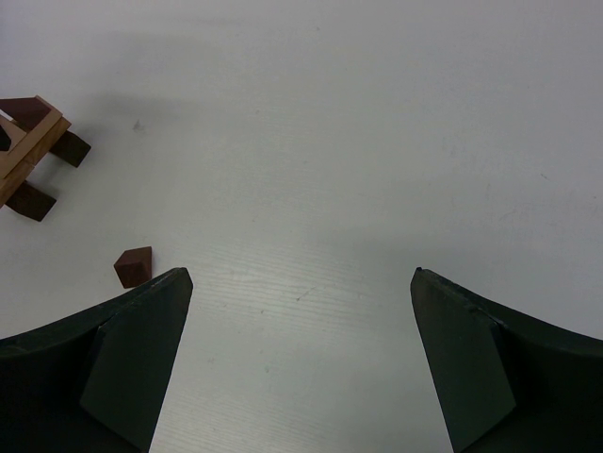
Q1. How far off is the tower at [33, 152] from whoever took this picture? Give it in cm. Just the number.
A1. 38.2

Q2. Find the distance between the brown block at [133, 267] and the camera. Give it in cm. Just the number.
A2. 35.7

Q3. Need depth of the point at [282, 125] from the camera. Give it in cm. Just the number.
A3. 40.7

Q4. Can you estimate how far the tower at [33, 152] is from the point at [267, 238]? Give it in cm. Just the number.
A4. 26.1

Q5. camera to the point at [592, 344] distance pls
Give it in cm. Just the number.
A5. 7.1

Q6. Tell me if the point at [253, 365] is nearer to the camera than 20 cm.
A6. no

